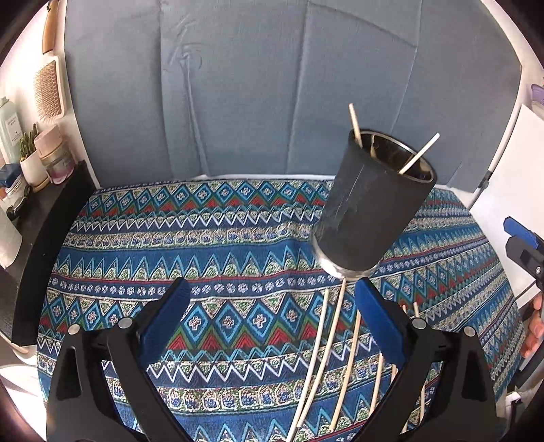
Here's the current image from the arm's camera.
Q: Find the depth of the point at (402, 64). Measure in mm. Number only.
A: 225
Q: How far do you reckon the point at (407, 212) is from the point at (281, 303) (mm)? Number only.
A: 174
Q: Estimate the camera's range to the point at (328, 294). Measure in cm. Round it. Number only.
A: 25
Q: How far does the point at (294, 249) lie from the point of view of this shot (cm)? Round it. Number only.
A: 29
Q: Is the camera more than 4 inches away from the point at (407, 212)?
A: yes
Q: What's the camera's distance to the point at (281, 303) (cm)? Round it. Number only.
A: 23
